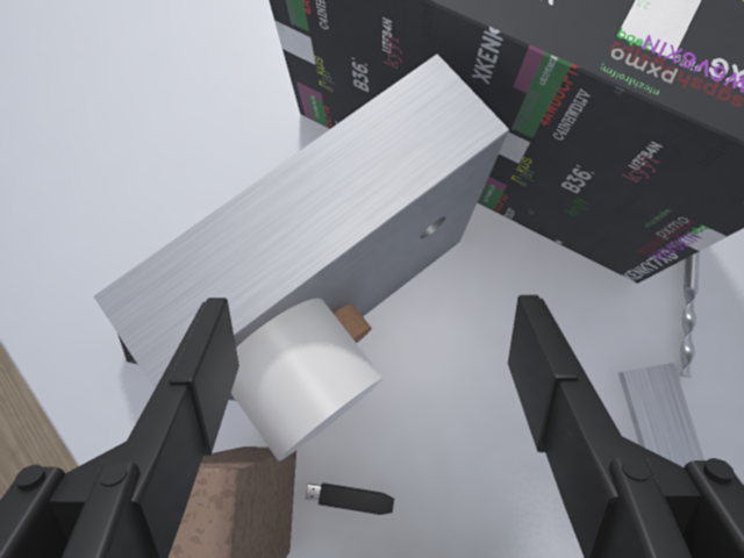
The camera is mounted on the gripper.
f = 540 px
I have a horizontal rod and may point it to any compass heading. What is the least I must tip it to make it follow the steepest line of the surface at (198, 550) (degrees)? 0
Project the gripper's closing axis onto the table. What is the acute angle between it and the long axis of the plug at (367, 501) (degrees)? 9
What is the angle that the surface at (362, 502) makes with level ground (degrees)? 0
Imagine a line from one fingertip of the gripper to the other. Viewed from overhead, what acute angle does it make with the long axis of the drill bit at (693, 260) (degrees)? 78
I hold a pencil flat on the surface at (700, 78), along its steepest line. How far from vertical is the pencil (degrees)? 90
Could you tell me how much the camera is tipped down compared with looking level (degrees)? 76
